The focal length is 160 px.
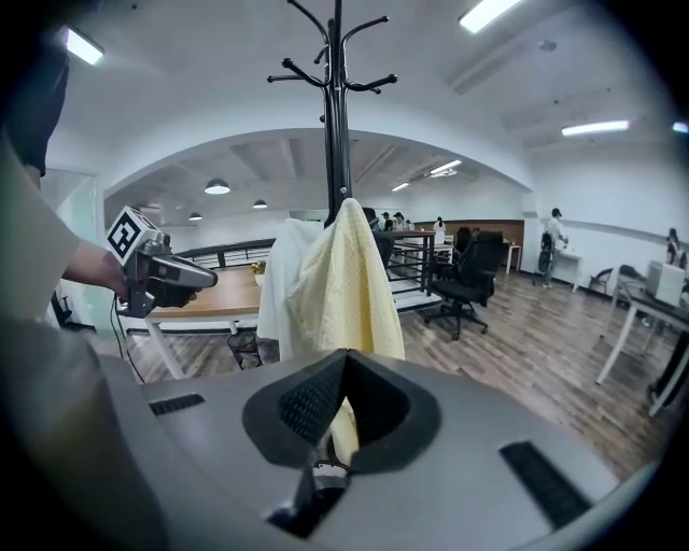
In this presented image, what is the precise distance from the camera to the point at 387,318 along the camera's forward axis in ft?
0.603

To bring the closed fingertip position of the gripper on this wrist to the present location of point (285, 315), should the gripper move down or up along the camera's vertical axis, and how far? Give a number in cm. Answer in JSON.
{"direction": "down", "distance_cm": 4.0}

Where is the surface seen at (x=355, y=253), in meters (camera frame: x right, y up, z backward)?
(0.011, 0.024, -0.195)

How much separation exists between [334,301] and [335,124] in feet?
1.145

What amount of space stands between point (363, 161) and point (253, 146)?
3407 millimetres

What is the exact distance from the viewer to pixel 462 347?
4.025 ft

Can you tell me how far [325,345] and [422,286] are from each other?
2.393 m

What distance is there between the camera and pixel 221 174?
3.984m

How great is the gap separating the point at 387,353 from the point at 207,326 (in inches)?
88.87

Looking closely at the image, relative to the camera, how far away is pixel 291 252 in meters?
0.344

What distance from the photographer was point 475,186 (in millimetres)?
3892

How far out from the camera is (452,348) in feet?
4.070

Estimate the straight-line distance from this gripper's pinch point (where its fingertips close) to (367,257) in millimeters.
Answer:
116

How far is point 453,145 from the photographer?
1.652 meters

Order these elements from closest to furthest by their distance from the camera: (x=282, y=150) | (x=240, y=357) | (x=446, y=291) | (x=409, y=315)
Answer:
(x=240, y=357)
(x=446, y=291)
(x=409, y=315)
(x=282, y=150)

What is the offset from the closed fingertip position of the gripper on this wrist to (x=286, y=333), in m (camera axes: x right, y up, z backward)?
(-0.126, -0.079, -0.230)

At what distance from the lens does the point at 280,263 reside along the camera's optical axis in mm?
342

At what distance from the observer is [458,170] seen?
375.6 cm

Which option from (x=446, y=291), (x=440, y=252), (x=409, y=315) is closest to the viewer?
(x=446, y=291)

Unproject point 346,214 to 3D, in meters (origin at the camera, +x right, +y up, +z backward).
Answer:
(-0.001, 0.072, -0.192)

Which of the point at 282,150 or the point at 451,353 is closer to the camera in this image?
the point at 451,353

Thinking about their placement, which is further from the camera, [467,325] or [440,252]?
[440,252]

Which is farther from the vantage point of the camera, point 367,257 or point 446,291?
point 446,291

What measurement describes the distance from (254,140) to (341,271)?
2106 millimetres

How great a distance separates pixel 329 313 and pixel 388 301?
6.9 centimetres

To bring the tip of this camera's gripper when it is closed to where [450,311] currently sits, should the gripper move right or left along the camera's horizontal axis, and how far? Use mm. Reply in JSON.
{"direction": "right", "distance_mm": 1165}

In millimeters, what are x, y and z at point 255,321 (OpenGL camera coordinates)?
(-1077, -565, -1734)
